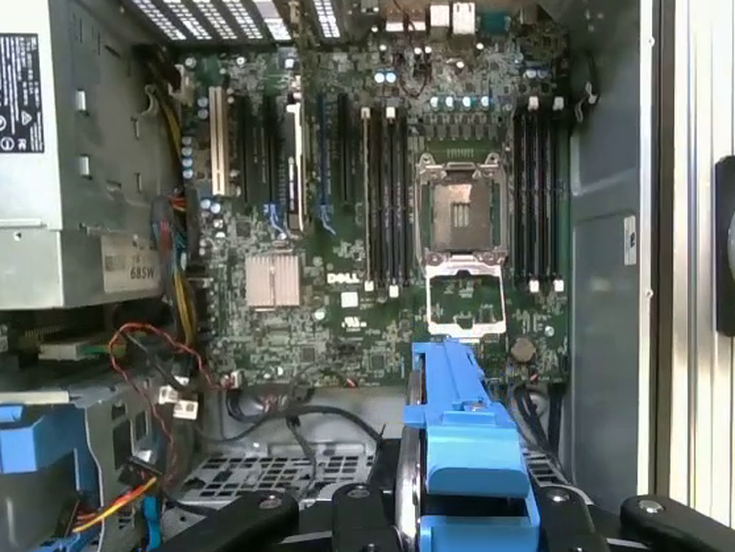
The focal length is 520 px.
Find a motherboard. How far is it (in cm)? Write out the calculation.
Position in the image: (376, 183)
Edge pixels: (192, 204), (567, 197)
Span in the image = sqrt((567 - 192)^2 + (204 - 197)^2) = 375 px
Real span ≈ 31.5 cm
Distance = focal length * real span / span in the image = 520 * 31.5 / 375 = 43.7 cm
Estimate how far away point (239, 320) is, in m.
0.44
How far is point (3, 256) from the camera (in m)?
0.29
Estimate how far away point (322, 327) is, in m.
0.44
